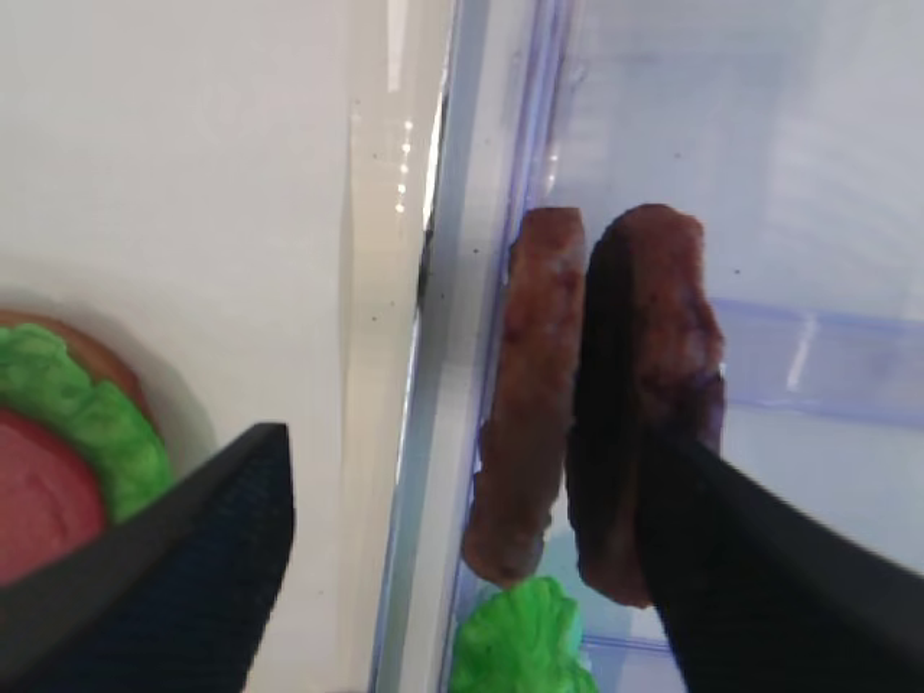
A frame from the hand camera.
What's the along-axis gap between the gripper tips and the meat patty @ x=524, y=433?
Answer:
0.007m
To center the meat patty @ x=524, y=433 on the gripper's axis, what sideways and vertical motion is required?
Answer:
right 0.011m, up 0.003m
